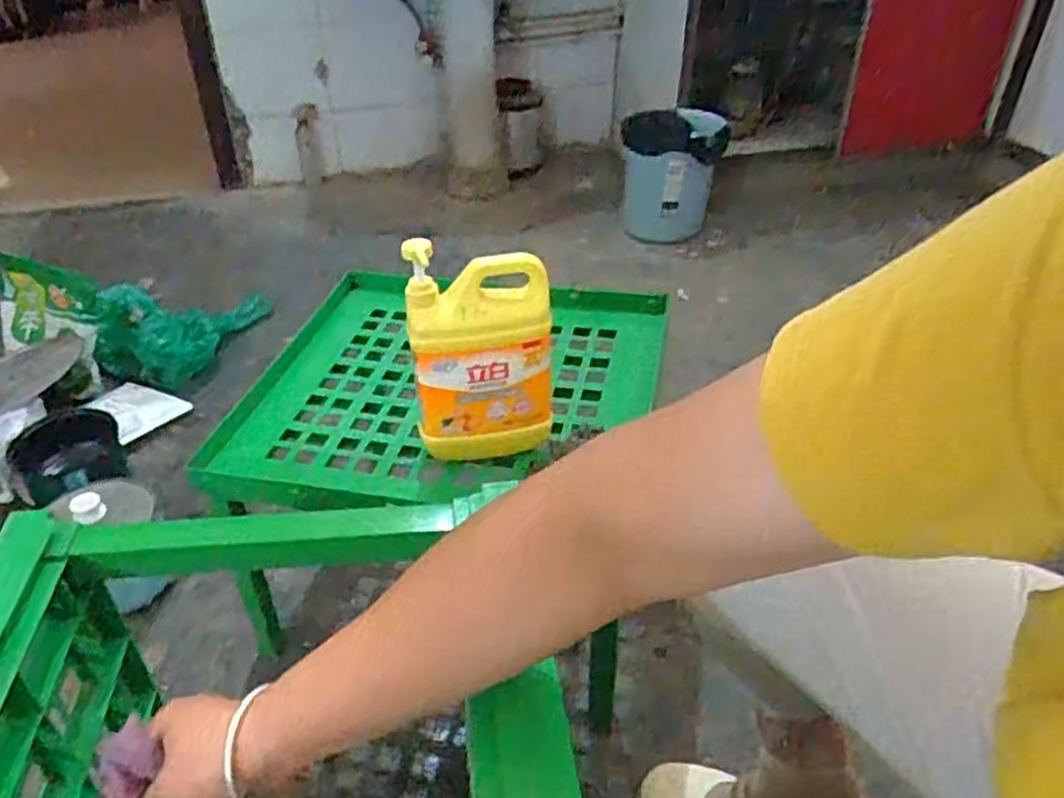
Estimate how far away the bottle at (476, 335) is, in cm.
82.8
